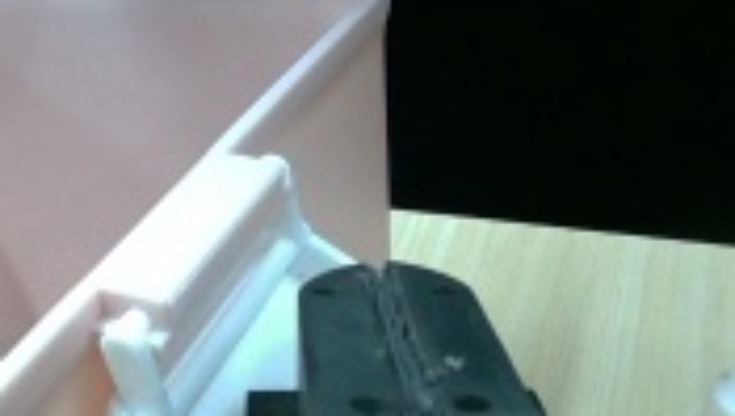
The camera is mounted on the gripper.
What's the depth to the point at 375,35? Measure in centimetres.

That's 17.4 cm.

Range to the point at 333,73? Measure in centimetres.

I'd say 15.2 cm.

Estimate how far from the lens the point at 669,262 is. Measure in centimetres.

The camera is 31.9 cm from the point at 669,262.

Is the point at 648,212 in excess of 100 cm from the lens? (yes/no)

No

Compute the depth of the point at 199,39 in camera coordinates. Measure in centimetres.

About 21.7 cm from the camera.

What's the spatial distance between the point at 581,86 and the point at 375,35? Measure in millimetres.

Around 626 mm.

